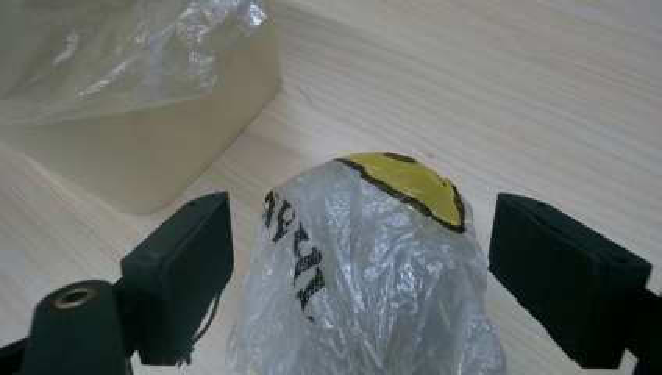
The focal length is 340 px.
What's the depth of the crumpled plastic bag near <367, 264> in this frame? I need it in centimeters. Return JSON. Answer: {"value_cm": 11.3}
